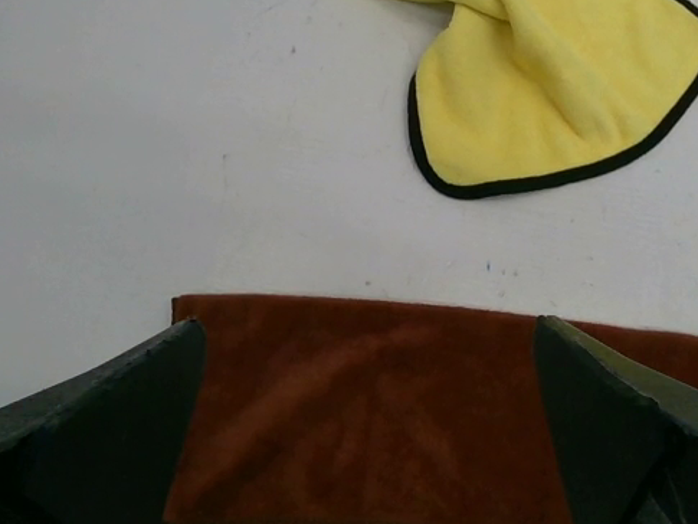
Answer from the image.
The brown towel at pixel [361, 431] is at a depth of 32.5 cm.
The estimated depth of the point at [616, 428] from the camera is 9.3 cm.
The brown towel at pixel [361, 431] lies at a distance from the point at [498, 321] of about 10.4 cm.
Measured from the camera, the point at [654, 121] is 37.4 cm away.
